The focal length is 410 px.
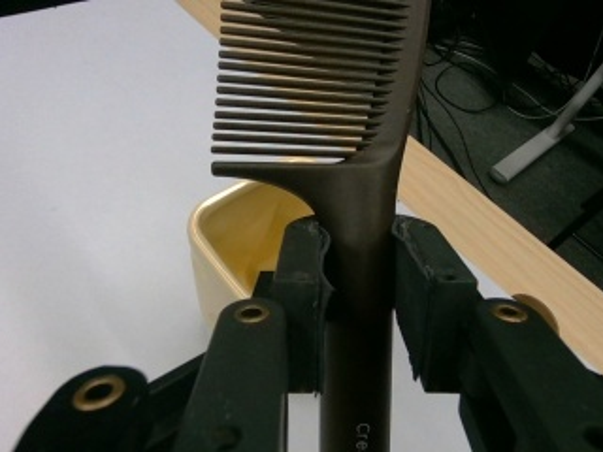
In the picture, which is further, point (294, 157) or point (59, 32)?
point (59, 32)

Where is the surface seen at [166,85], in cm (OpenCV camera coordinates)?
(-13.0, -13.6, 40.2)

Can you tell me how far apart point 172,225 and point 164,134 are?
98 millimetres

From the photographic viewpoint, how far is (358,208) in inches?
3.75

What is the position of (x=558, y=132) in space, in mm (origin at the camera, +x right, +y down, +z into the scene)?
(947, -343, 1448)

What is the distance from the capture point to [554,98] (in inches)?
65.24

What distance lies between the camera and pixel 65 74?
1.288 ft

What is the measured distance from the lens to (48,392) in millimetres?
241

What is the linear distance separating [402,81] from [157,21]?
0.448m

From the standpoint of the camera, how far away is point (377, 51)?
0.330ft

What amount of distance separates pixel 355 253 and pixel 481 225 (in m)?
0.326

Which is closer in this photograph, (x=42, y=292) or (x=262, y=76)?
(x=262, y=76)

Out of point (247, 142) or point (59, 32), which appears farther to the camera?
point (59, 32)

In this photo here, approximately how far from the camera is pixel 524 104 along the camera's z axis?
5.293ft

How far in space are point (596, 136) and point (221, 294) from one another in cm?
186.0

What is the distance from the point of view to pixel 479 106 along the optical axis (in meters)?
1.564

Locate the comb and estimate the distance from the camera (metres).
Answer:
(340, 113), 0.101 metres

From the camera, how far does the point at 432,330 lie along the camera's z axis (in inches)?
2.94
